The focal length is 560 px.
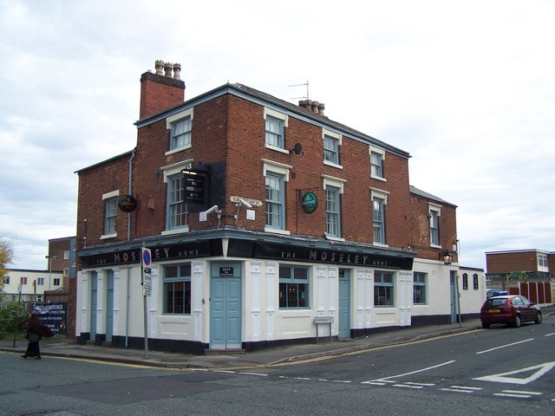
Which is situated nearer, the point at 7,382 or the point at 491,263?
the point at 7,382

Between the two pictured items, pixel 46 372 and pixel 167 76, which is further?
pixel 167 76

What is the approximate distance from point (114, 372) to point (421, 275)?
58.4ft

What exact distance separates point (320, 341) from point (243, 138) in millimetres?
8004

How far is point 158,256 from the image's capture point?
2027 cm

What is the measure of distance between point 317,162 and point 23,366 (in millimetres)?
12380

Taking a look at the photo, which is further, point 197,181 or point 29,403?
point 197,181

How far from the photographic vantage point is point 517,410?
28.0 feet

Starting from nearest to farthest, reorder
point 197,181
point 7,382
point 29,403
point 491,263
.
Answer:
point 29,403 < point 7,382 < point 197,181 < point 491,263

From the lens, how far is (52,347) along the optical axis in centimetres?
2258

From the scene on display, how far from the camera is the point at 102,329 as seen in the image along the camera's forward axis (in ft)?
75.1

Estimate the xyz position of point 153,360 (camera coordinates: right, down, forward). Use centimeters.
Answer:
(-359, 439, 1617)

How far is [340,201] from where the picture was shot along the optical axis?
74.8 feet

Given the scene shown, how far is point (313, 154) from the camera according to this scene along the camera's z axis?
2181 centimetres

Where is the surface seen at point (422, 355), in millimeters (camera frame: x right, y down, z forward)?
(4178, 4253, 16125)

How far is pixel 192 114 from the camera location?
65.9ft

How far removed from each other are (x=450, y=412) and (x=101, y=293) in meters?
17.8

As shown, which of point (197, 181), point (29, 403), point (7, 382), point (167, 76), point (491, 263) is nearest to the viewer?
point (29, 403)

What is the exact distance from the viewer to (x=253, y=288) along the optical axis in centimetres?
1850

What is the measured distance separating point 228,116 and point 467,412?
12.8m

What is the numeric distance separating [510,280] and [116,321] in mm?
46051

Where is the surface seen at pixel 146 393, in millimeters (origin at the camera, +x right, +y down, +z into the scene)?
(-2495, 3516, 10648)

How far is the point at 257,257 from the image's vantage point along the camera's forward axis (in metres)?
18.8
